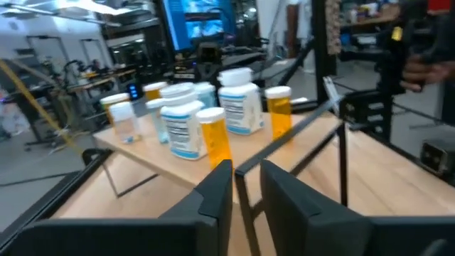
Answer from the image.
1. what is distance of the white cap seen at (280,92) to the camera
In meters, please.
About 0.247 meters.
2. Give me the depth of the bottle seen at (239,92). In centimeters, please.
About 29.2 centimeters.
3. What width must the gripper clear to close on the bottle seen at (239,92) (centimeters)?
About 5.3 centimeters.
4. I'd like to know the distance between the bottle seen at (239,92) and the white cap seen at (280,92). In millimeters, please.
About 62 millimeters.
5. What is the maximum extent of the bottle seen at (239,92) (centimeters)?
About 8.6 centimeters.
